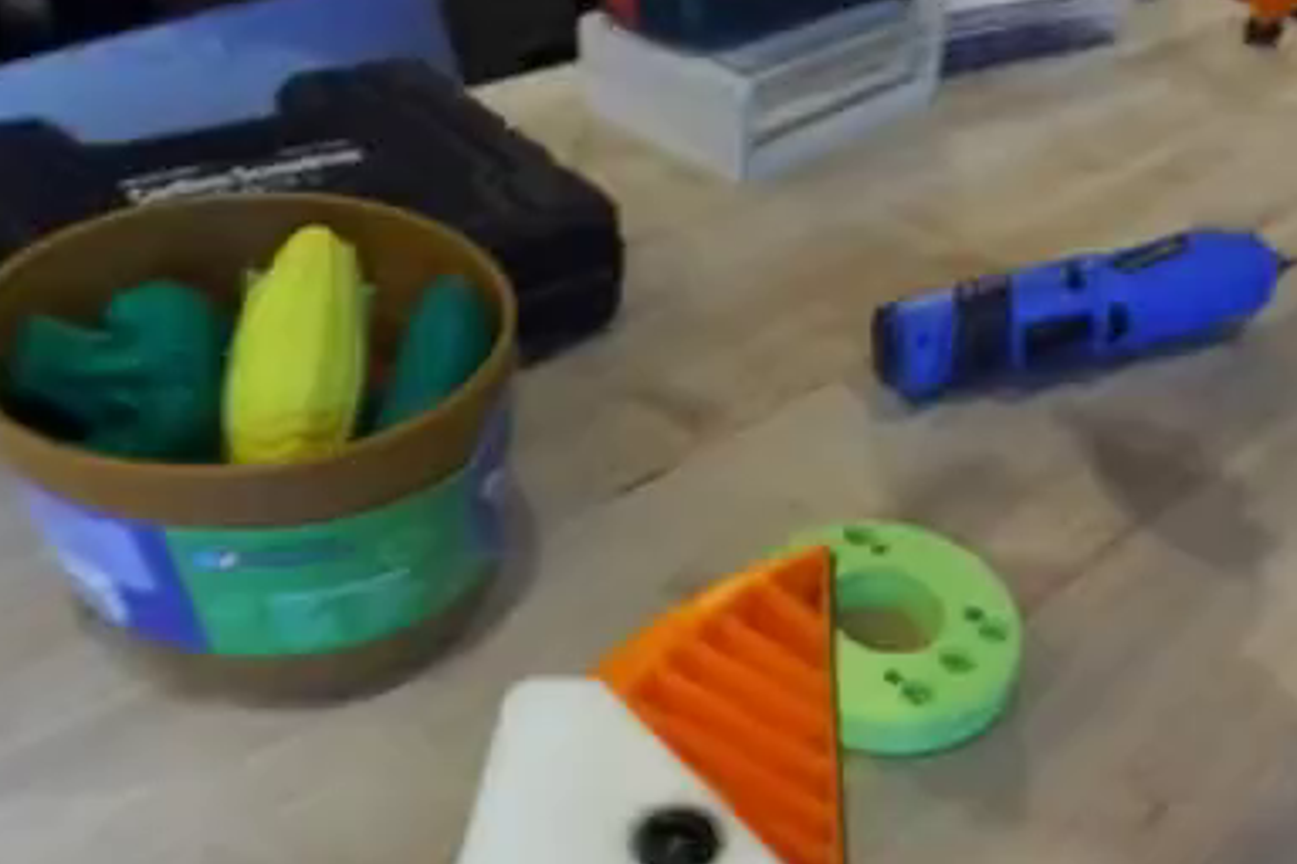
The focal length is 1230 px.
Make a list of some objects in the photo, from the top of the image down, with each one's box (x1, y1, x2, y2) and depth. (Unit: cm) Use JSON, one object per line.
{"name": "yellow toy corn", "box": [224, 227, 369, 464], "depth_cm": 32.6}
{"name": "blue electric screwdriver", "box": [874, 230, 1294, 400], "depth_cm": 53.2}
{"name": "green toy vegetable", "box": [369, 274, 494, 434], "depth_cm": 34.5}
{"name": "green toy vegetable", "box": [0, 281, 227, 461], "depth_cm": 32.9}
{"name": "green plastic ring", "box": [796, 522, 1023, 756], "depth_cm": 39.8}

